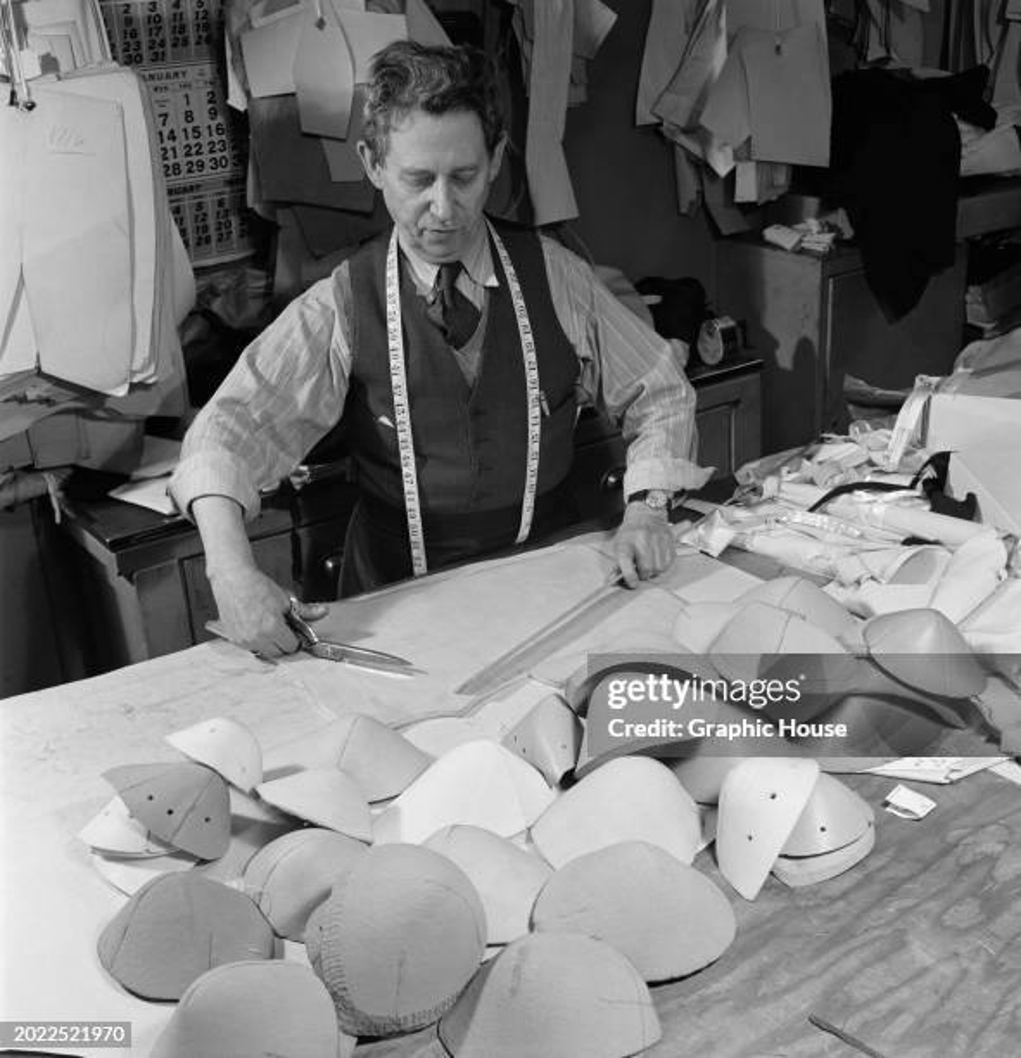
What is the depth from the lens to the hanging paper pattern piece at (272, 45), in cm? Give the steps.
Edges: (283, 8), (282, 95)
True size parallel to the image plane ≈ 19.3 cm
Size in the image = √((283 - 282)² + (95 - 8)²) = 87 px
Focal length ≈ 1350 px
Depth = focal length · true size / size in the image = 1350 · 19.3 / 87 = 299.5 cm
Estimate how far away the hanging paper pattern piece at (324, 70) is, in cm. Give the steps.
Edges: (325, 0), (325, 140)
True size parallel to the image plane ≈ 31.4 cm
Size in the image = 140 - 0 = 140 px
Depth = focal length · true size / size in the image = 1350 · 31.4 / 140 = 302.8 cm
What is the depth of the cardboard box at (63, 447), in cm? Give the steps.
Edges: (0, 441), (143, 446)
True size parallel to the image plane ≈ 29.5 cm
Size in the image = √((143 - 0)² + (446 - 441)²) = 143 px
Depth = focal length · true size / size in the image = 1350 · 29.5 / 143 = 278.5 cm
